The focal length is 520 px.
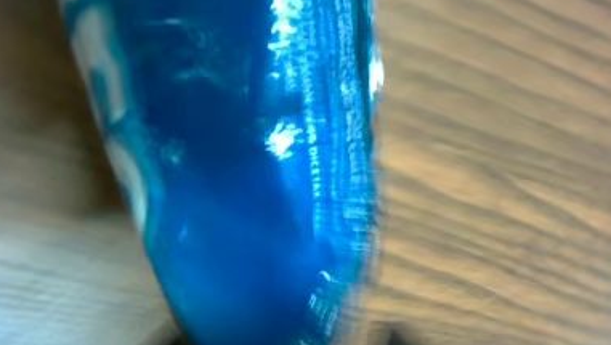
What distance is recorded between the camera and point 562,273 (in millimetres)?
198

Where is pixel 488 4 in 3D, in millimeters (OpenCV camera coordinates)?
(52, -48, 148)

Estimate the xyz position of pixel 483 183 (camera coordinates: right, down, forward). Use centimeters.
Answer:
(5.6, 0.3, 16.6)

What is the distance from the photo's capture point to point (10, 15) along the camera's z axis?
0.318ft

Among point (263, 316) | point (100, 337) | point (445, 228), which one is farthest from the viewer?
point (445, 228)

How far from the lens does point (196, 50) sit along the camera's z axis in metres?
0.081

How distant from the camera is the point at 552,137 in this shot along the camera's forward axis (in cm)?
17.5

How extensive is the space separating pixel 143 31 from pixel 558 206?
160 millimetres

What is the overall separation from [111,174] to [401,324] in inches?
4.06

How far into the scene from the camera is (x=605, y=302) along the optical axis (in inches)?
8.53

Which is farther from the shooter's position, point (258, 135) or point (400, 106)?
point (400, 106)

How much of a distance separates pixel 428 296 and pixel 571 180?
6.7 cm

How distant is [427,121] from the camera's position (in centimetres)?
15.0

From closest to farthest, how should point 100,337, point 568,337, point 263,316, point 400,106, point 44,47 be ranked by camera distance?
point 263,316 → point 44,47 → point 100,337 → point 400,106 → point 568,337

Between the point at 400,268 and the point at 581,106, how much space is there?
8.4cm

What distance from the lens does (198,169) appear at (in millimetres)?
82

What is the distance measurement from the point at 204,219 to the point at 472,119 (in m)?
0.103

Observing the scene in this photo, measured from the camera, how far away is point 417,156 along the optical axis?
152 millimetres

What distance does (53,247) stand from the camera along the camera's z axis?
11.3 cm

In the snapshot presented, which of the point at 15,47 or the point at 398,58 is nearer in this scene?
the point at 15,47

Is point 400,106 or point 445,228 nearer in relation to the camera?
point 400,106

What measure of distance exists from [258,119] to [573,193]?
0.486ft

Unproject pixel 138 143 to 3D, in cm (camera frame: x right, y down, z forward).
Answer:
(-2.6, -0.5, 8.1)
